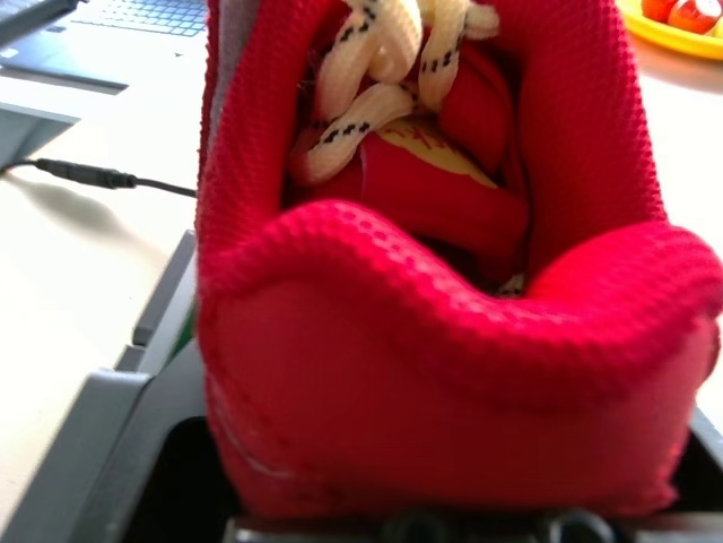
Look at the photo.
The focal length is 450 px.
Seen from the camera, the spot at pixel (x=19, y=413) lies at a depth of 15.3 centimeters.
The range from the camera to the spot at pixel (x=549, y=209) is 6.4 centimeters.
The spot at pixel (x=651, y=377) and the spot at pixel (x=611, y=183) are 2.6 centimeters apart.
A string stretched from the spot at pixel (x=584, y=328) to the spot at pixel (x=50, y=474) would measure 7.5 centimeters.
